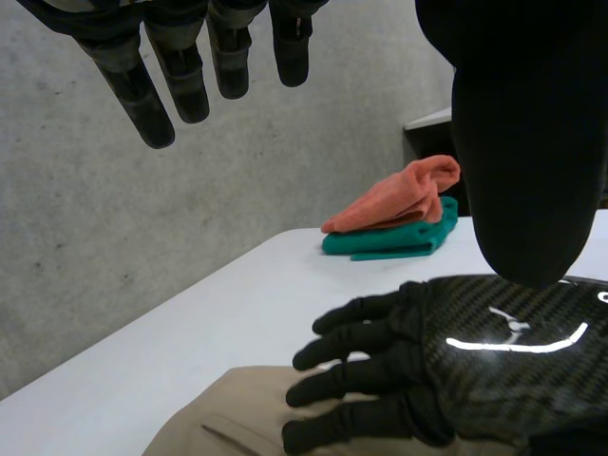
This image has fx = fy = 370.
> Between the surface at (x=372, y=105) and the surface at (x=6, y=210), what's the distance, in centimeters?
Somewhere around 125.8 centimeters.
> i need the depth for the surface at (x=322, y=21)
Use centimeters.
Roughly 119.7 centimeters.
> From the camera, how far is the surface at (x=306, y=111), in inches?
It's about 43.6 inches away.
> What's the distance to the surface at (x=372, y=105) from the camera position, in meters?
Estimated at 1.464 meters.
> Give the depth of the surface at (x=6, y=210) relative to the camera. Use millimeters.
Around 518 millimeters.
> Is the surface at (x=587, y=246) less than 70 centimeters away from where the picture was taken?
yes
